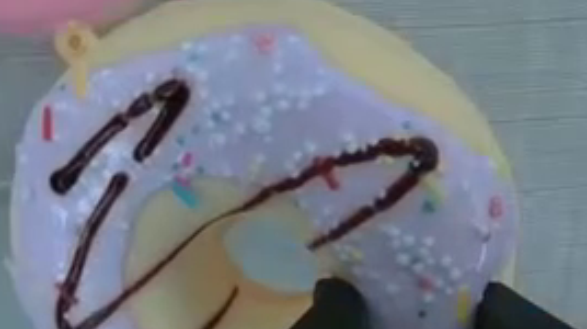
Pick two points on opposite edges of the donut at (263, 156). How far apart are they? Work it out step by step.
Real size: about 7.3 cm
Edge pixels: (15, 188), (511, 260)
Size in pixels = sqrt((511 - 15)^2 + (260 - 188)^2) = 501 px
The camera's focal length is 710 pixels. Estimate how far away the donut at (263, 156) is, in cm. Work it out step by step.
Distance = focal length * real size / size in pixels = 710 * 7.3 / 501 = 10.3 cm
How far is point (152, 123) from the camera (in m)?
0.096
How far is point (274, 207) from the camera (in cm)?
10.0
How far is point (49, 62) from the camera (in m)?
0.194
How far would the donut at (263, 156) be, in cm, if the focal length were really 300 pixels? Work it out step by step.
Distance = focal length * real size / size in pixels = 300 * 7.3 / 501 = 4.4 cm
